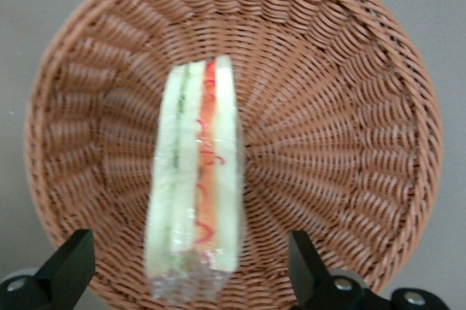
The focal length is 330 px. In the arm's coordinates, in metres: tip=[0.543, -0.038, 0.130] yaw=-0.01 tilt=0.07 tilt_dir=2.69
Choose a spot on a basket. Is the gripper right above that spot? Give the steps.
Basket: pixel (344, 134)
Going straight down, the gripper lands at: (196, 227)
Gap right in the image ≈ 0.106 m
Gap up in the image ≈ 0.032 m
Image right, in the arm's axes = (cos(yaw), sin(yaw)) = (cos(-0.01), sin(-0.01)) = (1.000, -0.010)
Image up, in the arm's axes = (-sin(yaw), cos(yaw)) = (0.010, 1.000)
Move = gap right × image right + gap up × image up = 0.106 × (1.000, -0.010) + 0.032 × (0.010, 1.000) = (0.106, 0.031) m
Goal = tip + move = (0.543, -0.038) + (0.106, 0.031) = (0.649, -0.007) m
Distance to move = √(0.106² + 0.031²) = 0.110 m
Lined up (within 0.02 m)? 0.110 ≥ 0.02, so no
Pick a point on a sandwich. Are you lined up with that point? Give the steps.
Sandwich: pixel (197, 176)
Going straight down, the gripper lands at: (196, 227)
Gap right in the image ≈ -0.002 m
Gap up in the image ≈ 0.022 m
Image right, in the arm's axes = (cos(yaw), sin(yaw)) = (cos(-0.01), sin(-0.01)) = (1.000, -0.010)
Image up, in the arm's axes = (-sin(yaw), cos(yaw)) = (0.010, 1.000)
Move = gap right × image right + gap up × image up = -0.002 × (1.000, -0.010) + 0.022 × (0.010, 1.000) = (-0.002, 0.022) m
Goal = tip + move = (0.543, -0.038) + (-0.002, 0.022) = (0.541, -0.016) m
Distance to move = √((-0.002)² + 0.022²) = 0.022 m
Lined up (within 0.02 m)? 0.022 ≥ 0.02, so no
